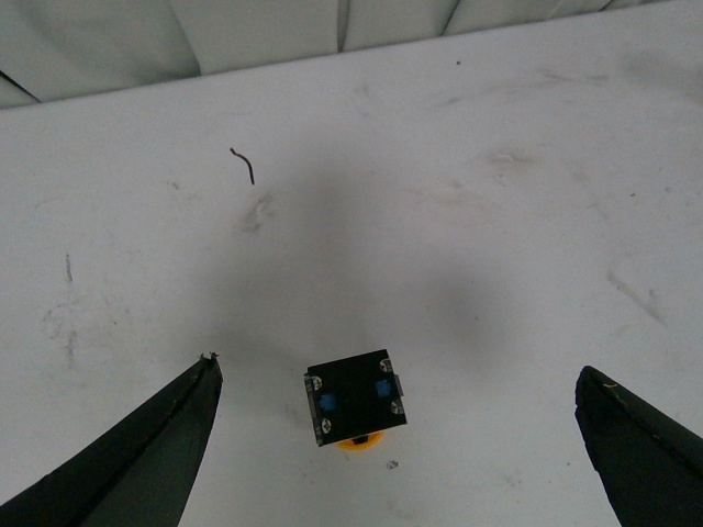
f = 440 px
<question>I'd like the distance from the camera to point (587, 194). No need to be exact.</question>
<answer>0.30 metres</answer>
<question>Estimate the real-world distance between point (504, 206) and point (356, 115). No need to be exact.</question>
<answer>0.12 metres</answer>
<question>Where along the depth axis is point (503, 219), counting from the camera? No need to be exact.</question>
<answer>0.29 metres</answer>
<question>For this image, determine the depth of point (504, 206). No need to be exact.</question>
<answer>0.29 metres</answer>
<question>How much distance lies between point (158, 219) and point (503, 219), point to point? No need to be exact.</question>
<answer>0.22 metres</answer>
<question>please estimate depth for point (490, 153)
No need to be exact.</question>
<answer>0.31 metres</answer>
